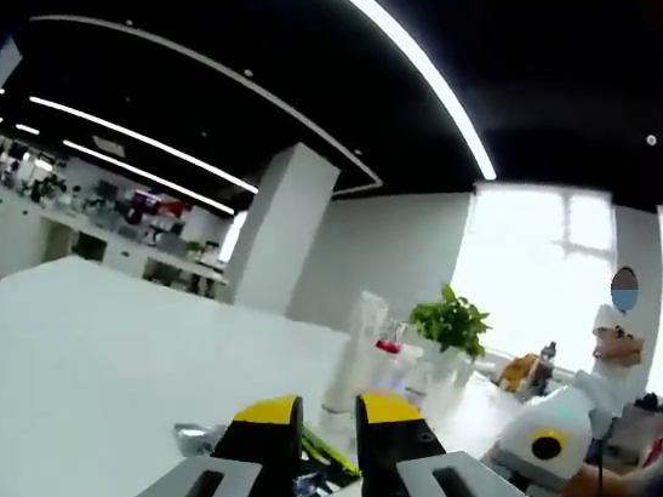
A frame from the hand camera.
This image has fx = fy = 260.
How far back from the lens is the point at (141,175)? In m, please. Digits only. 4.19
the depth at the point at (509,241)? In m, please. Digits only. 2.15
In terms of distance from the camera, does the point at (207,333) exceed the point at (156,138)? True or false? false
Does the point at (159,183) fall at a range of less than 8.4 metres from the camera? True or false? true
